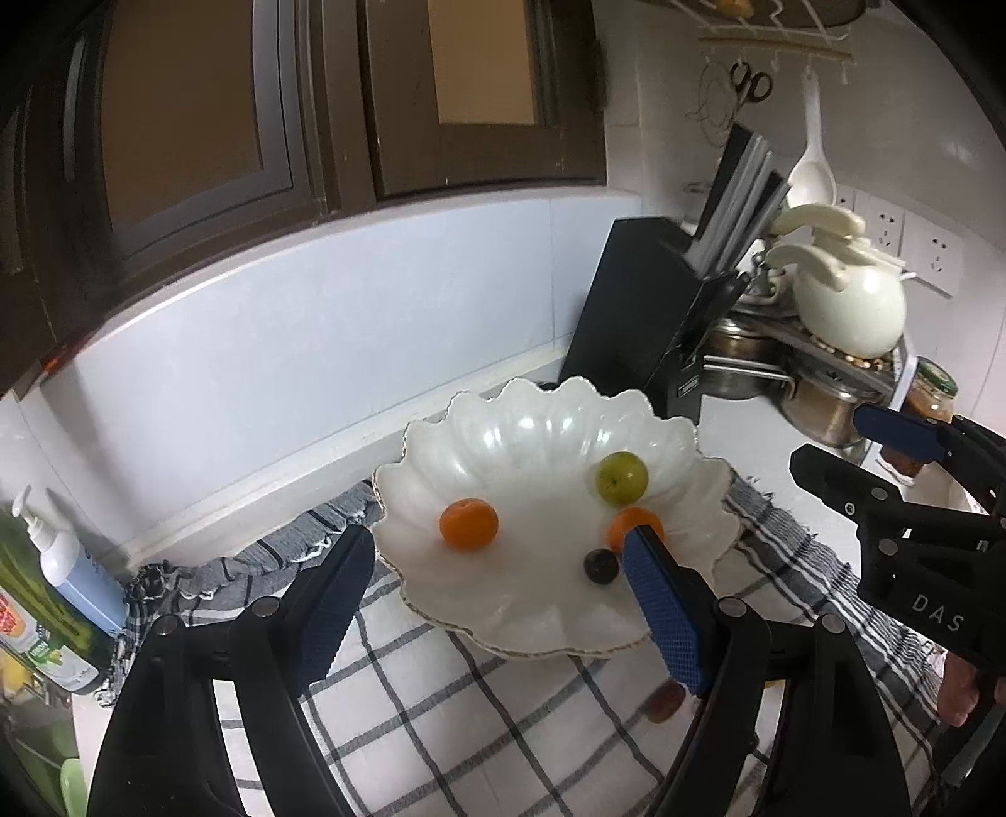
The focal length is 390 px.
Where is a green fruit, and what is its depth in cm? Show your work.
Pixel: (623, 477)
Opposite edges: (602, 498), (640, 459)
Span in the image = sqrt((640 - 602)^2 + (498 - 459)^2) = 54 px
Physical span: about 4.7 cm
Distance from the camera = focal length * physical span / span in the image = 390 * 4.7 / 54 = 33.9 cm
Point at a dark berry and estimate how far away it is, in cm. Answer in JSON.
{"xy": [602, 569], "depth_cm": 26.5}
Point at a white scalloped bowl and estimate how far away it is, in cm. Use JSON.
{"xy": [525, 449], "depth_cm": 39.1}
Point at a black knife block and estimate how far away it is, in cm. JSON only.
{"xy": [641, 318], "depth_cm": 33.7}
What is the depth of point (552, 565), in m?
0.294
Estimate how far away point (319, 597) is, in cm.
7.6
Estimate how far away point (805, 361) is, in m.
0.360
